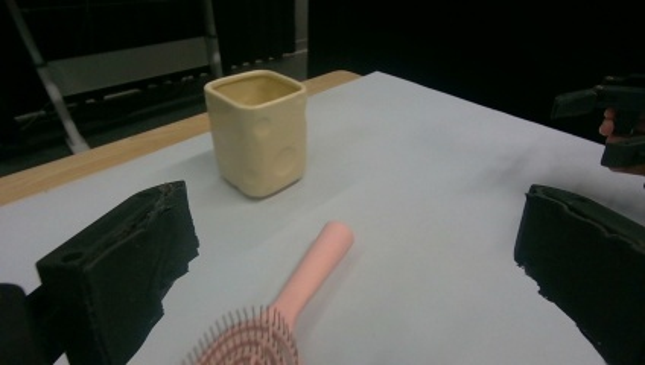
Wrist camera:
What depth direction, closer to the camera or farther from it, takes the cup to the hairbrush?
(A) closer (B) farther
(A) closer
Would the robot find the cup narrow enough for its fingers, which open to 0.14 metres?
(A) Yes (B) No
(A) Yes
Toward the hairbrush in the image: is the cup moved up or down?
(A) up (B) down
(B) down
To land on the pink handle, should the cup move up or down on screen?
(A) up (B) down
(B) down
